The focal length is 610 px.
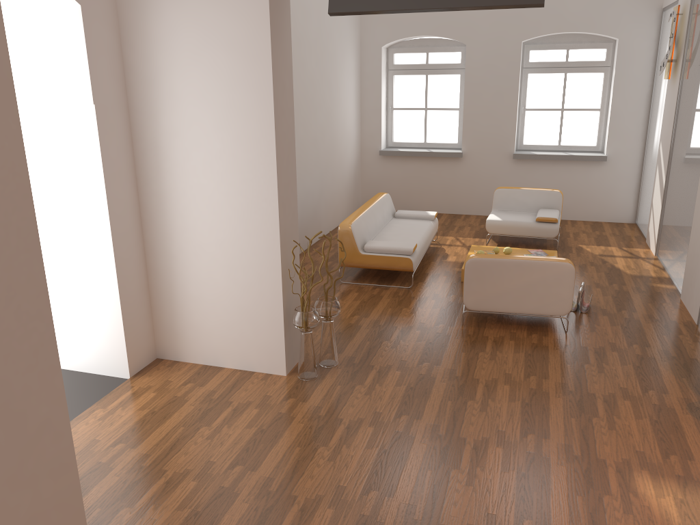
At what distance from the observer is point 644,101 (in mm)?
8606

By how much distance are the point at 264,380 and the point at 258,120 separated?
1875mm

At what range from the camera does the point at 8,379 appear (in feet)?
6.84

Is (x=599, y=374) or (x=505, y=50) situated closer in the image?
(x=599, y=374)

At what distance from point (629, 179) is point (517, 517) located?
23.6 ft

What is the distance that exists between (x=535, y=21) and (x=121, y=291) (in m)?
7.15

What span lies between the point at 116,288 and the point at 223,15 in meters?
2.03

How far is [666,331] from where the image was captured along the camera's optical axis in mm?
5276

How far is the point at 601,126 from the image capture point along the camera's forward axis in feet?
30.0

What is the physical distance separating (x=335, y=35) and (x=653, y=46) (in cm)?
441

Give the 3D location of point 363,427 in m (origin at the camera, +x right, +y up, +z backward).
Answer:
(0.09, -1.05, -3.87)

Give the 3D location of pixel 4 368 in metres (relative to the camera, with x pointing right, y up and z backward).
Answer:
(-1.18, -0.36, -2.07)

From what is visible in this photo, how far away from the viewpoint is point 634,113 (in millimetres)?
8688

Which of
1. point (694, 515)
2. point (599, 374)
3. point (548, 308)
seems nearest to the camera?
point (694, 515)

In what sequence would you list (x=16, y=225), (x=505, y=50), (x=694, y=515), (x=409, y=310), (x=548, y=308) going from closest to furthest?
(x=16, y=225) → (x=694, y=515) → (x=548, y=308) → (x=409, y=310) → (x=505, y=50)

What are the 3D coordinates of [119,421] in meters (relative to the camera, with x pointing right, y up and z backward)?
(-1.51, -1.04, -3.98)

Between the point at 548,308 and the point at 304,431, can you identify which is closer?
the point at 304,431

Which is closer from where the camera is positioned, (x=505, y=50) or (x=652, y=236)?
(x=652, y=236)

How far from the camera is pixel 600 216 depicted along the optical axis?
9.21 meters

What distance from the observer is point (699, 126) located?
5906 mm

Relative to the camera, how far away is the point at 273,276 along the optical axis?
4.34 m

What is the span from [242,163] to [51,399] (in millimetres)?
2262

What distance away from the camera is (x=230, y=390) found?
4352mm
